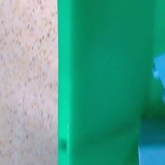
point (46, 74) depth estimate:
0.279 m
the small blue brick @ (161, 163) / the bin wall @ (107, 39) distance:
0.074 m
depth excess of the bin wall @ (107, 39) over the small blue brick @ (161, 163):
0.033 m
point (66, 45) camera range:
0.141 m
